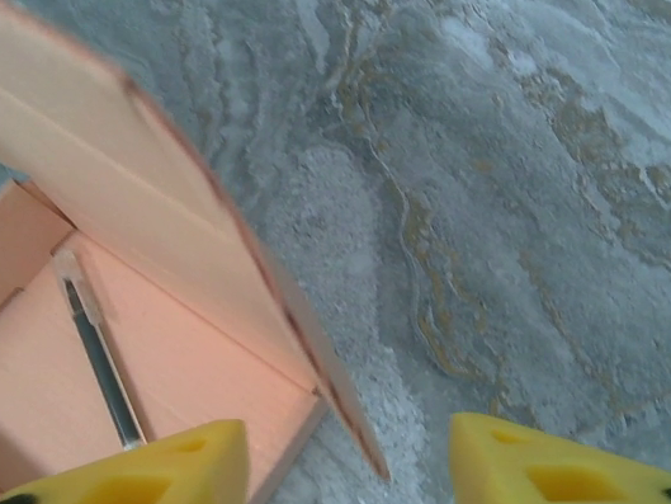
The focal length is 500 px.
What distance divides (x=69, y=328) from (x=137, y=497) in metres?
0.170

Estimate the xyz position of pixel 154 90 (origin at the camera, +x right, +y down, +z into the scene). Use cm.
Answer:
(-9.7, -8.6, 26.5)

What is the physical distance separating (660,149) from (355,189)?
0.144 m

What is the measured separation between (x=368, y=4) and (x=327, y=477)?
9.46 inches

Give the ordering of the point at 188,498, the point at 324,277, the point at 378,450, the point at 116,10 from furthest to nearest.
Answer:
1. the point at 116,10
2. the point at 324,277
3. the point at 378,450
4. the point at 188,498

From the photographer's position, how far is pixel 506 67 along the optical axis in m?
0.250

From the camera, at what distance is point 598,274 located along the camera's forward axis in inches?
8.22

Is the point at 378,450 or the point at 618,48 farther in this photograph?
the point at 618,48

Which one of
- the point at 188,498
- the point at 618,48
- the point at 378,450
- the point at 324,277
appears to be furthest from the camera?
the point at 618,48

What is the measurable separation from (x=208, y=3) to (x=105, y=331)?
0.192 meters

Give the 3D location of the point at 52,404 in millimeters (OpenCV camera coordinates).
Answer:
(-119, 64, 208)

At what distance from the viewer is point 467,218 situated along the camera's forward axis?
223mm

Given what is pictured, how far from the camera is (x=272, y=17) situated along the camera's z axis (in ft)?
0.905

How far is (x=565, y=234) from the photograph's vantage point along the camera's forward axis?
217 mm

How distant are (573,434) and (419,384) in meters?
0.061

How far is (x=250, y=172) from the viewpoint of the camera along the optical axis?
0.241 m

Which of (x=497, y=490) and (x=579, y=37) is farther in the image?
(x=579, y=37)

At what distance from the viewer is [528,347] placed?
0.201 meters

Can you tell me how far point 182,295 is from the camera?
0.211 metres

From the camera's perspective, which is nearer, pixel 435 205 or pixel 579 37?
pixel 435 205

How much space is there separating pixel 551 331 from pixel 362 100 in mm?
141

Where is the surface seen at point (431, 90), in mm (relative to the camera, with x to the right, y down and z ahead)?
(49, -81, 249)

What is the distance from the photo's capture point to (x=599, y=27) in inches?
10.04
